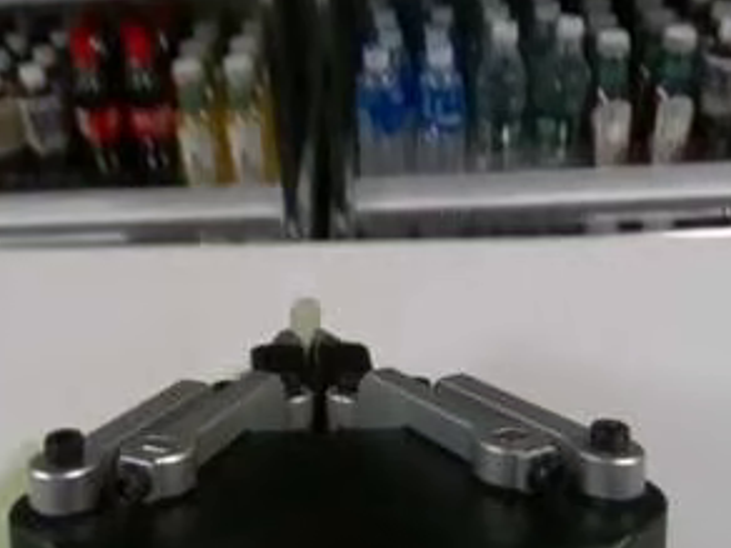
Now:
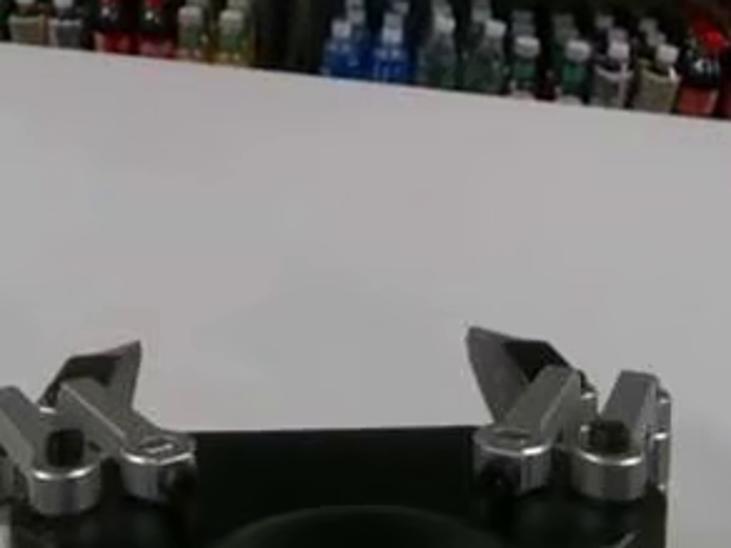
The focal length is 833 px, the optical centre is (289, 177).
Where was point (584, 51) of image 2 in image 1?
[688, 38]
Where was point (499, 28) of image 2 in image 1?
[574, 27]
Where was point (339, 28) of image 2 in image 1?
[372, 58]
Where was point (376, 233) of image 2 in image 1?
out of view
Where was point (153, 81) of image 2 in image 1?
[114, 303]
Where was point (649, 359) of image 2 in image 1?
out of view
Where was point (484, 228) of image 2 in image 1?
out of view
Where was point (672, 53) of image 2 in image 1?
out of view
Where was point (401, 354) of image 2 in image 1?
out of view
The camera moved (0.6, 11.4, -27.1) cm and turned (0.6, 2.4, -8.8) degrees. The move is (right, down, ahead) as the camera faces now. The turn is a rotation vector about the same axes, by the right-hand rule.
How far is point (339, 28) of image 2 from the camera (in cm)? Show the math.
In image 1: (372, 58)
Lens distortion: small
With the camera's turn undone = (372, 58) rotated by (-0.6, -2.4, 8.8) degrees = (353, 79)
Parallax in y = 79 - 28 = 51 px
Pixels from centre = 79 - 177 = -98 px
Depth = (focal length * move down - pixels from centre * move ahead) / parallax = (833 * 11.4 - (-98) * (-27.1)) / 51 = (9496.2 - 2655.8) / 51 = 6840.4 / 51 = 134.1 cm
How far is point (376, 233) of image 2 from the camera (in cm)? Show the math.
In image 1: out of view, so can't triangulate
Estimated depth ~ 46.4 cm
